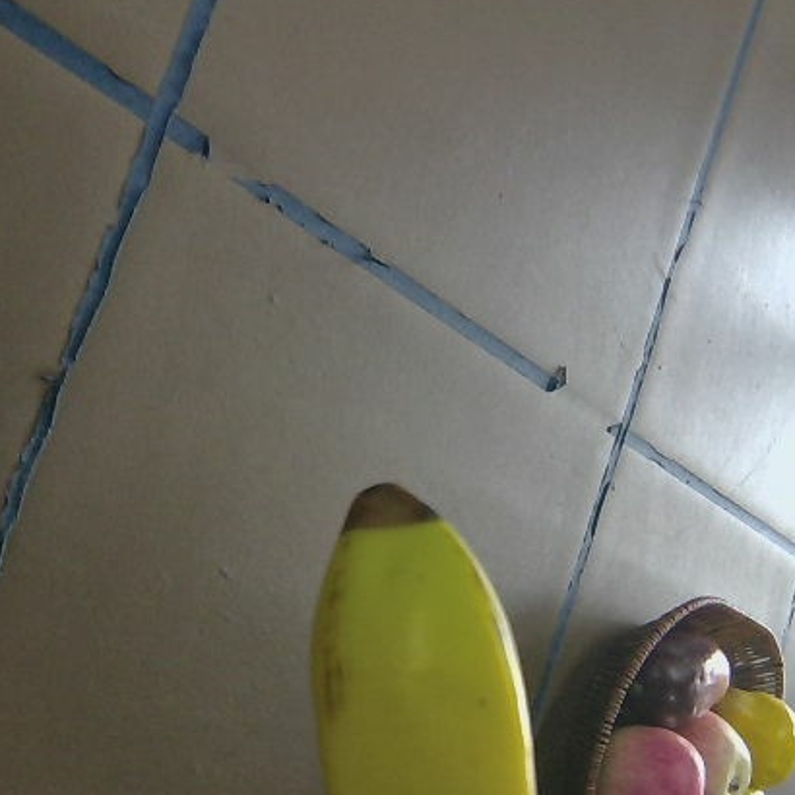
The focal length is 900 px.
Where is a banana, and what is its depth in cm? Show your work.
Location: (419, 695)
Endpoints: (316, 710), (522, 687)
Size in the image = sqrt((522 - 316)**2 + (710 - 687)**2) = 207 px
Real size ~ 3.0 cm
Distance = focal length * real size / size in the image = 900 * 3.0 / 207 = 13.0 cm
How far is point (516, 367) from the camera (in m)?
0.537
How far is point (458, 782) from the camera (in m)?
0.120
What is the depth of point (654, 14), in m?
0.577
